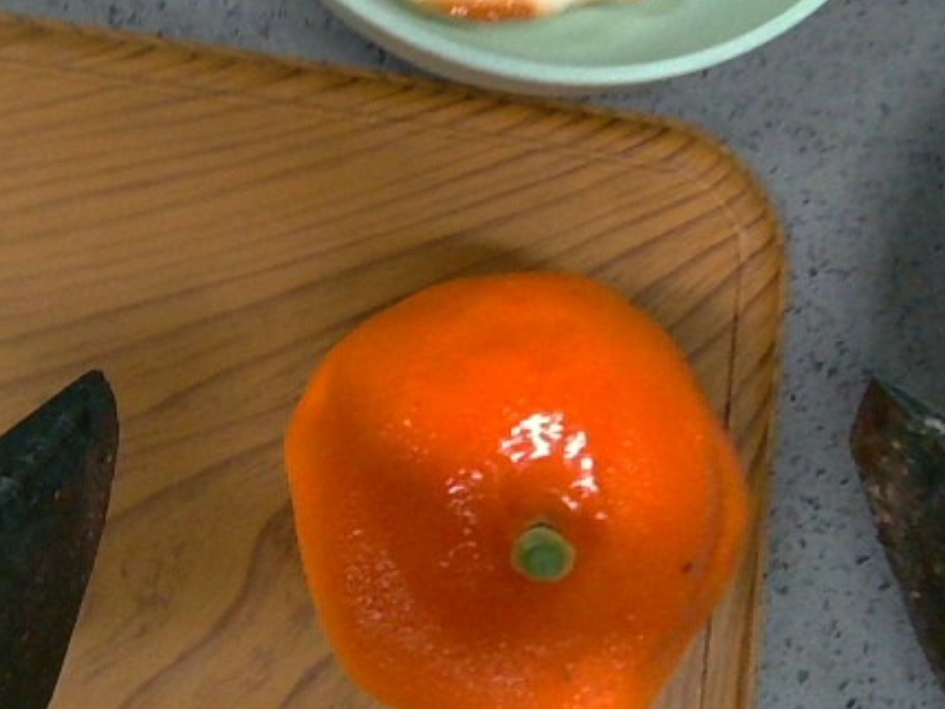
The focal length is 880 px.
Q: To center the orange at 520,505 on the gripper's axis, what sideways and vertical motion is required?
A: To line the gripper up with the orange at 520,505 in its own frame, it should move 0.3 in right and 0.9 in down.
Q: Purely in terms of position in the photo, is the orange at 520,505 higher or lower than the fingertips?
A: The orange at 520,505 is lower in the photo.
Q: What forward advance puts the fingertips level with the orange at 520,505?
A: Ignoring sideways offset, the orange at 520,505 is ahead of the fingertips along the gripper's axis by 0.3 in.
